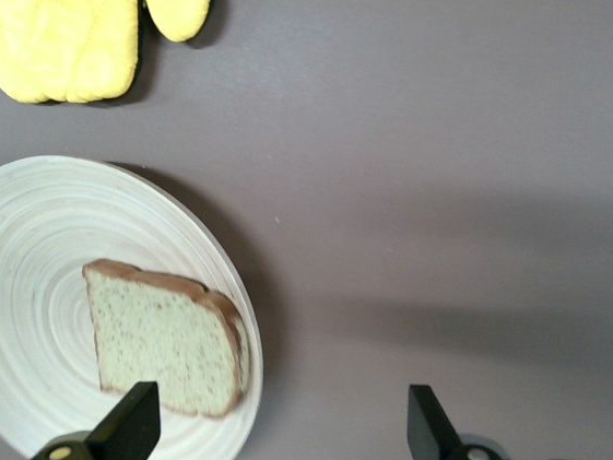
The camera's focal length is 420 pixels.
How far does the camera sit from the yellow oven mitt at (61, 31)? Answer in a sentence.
The range from the camera to the yellow oven mitt at (61, 31) is 29.9 centimeters.
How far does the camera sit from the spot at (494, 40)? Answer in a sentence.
The range from the camera to the spot at (494, 40) is 26.2 centimeters.
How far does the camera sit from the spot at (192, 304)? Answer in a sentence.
The range from the camera to the spot at (192, 304) is 29.6 centimeters.
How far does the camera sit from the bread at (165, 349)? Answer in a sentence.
The range from the camera to the bread at (165, 349) is 31.8 centimeters.
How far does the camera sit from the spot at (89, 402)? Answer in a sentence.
The range from the camera to the spot at (89, 402) is 38.5 centimeters.
